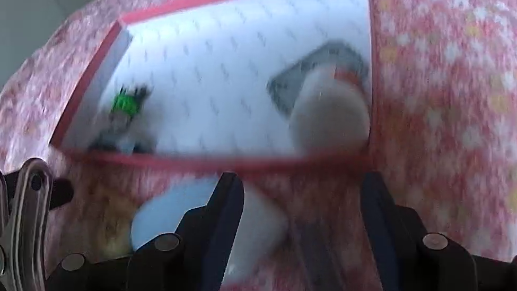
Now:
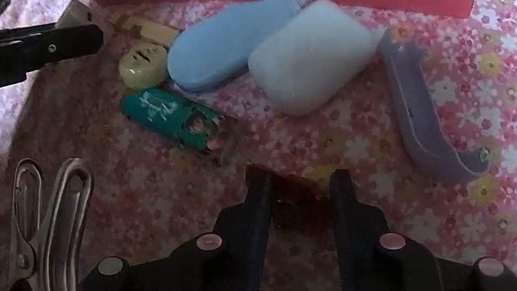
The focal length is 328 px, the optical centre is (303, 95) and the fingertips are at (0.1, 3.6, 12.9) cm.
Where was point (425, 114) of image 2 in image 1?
[329, 282]
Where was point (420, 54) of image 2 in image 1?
[324, 230]
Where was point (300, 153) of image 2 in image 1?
out of view
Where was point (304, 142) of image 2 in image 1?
out of view
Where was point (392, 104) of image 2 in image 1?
[303, 275]
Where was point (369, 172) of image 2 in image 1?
out of view
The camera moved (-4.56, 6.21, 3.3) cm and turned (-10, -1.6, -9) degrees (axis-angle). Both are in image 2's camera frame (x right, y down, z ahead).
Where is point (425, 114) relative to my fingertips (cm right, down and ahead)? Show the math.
Same point in image 1: (329, 282)
Lens distortion: large, but it has little effect on this depth
With the camera's turn undone = (329, 282) rotated by (10, 1.6, 9) degrees = (313, 215)
Disparity in x = 313 − 425 = -112 px
Pixels from centre = 313 − 303 = 10 px
Depth = (focal length × move right − pixels from centre × move ahead) ÷ disparity = (328 × (-4.56) − 10 × 3.3) ÷ (-112) = (-1495.68 − 33) ÷ (-112) = -1528.68 ÷ (-112) = 13.6 cm
Right of the camera ≈ 5.4 cm
Down from the camera ≈ 0.8 cm
Offset = (right, down, depth) − fingertips = (5.4, 0.8, 13.6) − (0.1, 3.6, 12.9) = (5.3, -2.8, 0.7) cm
Between the fingers? no
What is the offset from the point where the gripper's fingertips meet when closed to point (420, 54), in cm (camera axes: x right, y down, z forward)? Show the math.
Same point in image 1: (324, 230)
Lens distortion: too large to triangulate
Depth ≈ 14.4 cm
Right of the camera ≈ 5.4 cm
Down from the camera ≈ -1.9 cm
Offset = (right, down, depth) − fingertips = (5.4, -1.9, 14.4) − (0.1, 3.6, 12.9) = (5.3, -5.5, 1.5) cm
Between the fingers? no
